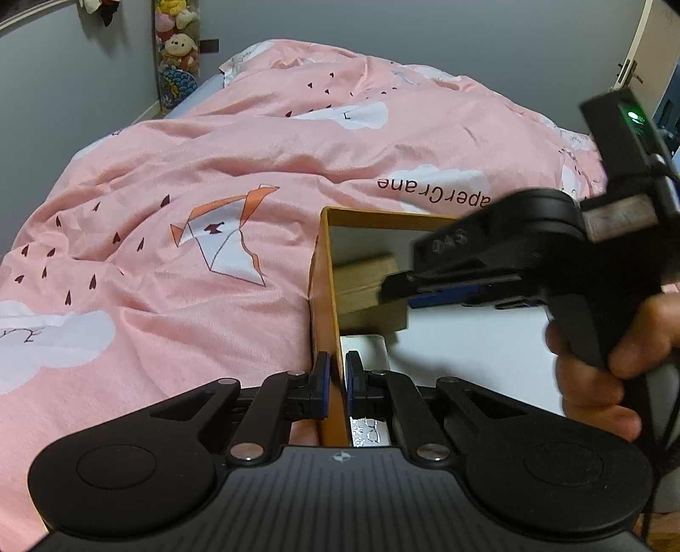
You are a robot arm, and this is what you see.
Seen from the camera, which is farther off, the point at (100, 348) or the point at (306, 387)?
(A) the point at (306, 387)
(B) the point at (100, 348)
B
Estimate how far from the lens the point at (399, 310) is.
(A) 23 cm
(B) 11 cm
A
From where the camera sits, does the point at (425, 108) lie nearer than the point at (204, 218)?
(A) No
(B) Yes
A
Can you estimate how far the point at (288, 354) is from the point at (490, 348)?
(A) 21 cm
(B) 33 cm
A
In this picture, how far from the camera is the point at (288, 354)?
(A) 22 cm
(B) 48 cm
A
